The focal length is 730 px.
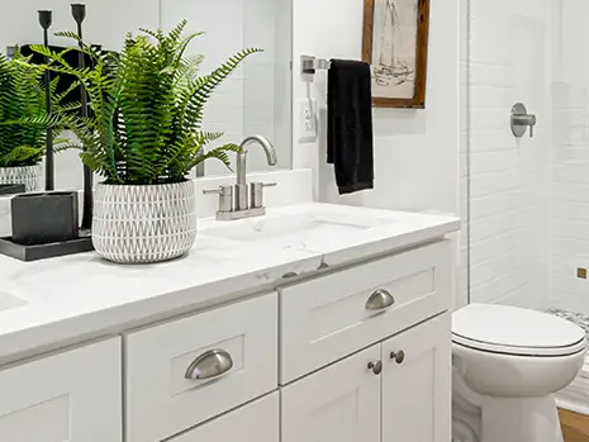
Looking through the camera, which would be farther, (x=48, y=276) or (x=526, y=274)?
(x=526, y=274)

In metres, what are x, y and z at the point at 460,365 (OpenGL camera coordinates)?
(0.51, -0.44, -2.18)

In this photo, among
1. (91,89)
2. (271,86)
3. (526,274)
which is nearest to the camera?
(91,89)

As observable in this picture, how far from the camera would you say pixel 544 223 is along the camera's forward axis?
3.29 m

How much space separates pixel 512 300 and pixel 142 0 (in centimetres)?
212

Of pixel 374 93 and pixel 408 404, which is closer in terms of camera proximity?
pixel 408 404

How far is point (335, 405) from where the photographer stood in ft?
4.76

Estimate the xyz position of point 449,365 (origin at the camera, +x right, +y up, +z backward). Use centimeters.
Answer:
(39, -36, -181)

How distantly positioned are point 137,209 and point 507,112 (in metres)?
2.14

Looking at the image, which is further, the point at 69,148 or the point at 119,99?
the point at 69,148

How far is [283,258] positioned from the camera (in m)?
1.33

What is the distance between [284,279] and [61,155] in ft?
2.06

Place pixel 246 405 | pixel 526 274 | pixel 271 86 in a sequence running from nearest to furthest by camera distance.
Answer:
pixel 246 405 < pixel 271 86 < pixel 526 274

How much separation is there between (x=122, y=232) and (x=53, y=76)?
17.8 inches

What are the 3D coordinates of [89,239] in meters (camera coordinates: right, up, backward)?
(-0.39, -0.04, -1.50)

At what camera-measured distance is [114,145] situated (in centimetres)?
141

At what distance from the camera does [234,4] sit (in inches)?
78.6

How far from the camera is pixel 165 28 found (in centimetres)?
184

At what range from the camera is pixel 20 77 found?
4.95ft

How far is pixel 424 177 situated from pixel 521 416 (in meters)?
0.95

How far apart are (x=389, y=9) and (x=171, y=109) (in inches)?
50.5

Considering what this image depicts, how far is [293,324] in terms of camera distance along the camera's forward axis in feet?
4.42

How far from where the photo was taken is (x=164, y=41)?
139 cm
